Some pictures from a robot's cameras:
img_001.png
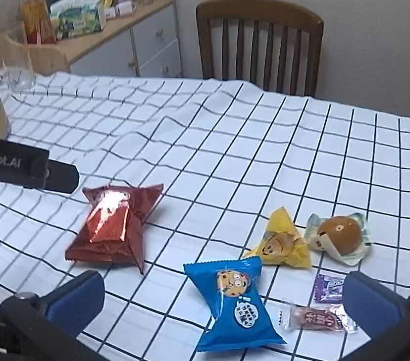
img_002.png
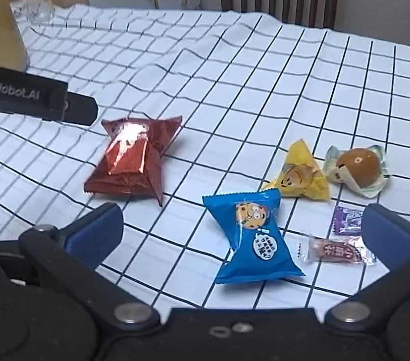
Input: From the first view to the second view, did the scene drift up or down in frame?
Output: Up.
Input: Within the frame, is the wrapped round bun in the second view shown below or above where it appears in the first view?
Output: Above.
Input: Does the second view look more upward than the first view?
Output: No.
